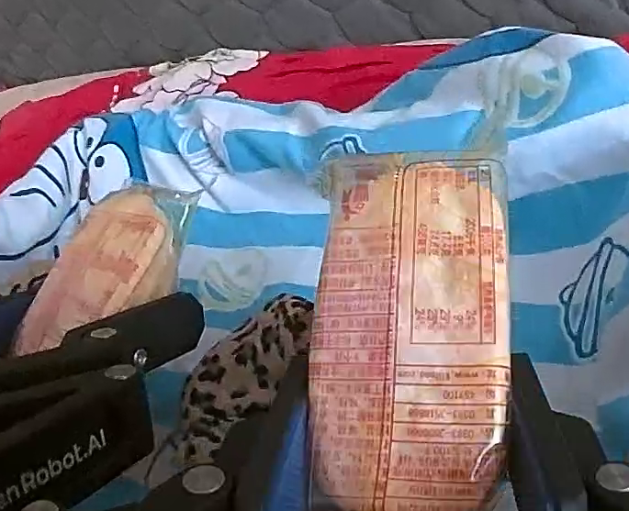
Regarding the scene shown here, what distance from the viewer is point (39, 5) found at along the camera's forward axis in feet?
1.780

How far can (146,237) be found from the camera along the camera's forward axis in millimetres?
166

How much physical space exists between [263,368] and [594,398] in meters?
0.093

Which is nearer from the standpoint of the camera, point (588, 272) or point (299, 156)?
point (588, 272)

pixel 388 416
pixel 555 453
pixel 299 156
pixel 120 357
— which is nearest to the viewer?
pixel 555 453

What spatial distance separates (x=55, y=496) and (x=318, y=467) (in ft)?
0.166

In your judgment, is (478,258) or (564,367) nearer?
(478,258)

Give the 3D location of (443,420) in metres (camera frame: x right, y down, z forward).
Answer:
(0.023, 0.031, 0.099)

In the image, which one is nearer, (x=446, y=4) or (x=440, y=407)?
(x=440, y=407)

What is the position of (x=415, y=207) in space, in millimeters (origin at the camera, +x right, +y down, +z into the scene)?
(21, -10, 114)

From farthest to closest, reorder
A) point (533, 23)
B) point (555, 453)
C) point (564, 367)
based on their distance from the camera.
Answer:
point (533, 23)
point (564, 367)
point (555, 453)

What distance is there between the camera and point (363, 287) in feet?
0.366

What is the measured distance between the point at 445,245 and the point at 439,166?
1.8 cm

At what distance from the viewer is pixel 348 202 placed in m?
0.119

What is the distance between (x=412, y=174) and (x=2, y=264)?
0.693 ft

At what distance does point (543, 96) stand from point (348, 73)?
0.195m

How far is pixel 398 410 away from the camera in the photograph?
0.102 metres

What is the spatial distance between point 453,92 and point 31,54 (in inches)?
22.68

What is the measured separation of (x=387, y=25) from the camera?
16.97 inches

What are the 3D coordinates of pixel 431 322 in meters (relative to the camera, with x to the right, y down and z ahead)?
(0.022, 0.013, 0.105)

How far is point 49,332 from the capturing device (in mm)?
156

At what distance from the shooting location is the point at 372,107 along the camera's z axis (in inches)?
9.37

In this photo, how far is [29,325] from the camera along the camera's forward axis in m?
0.161
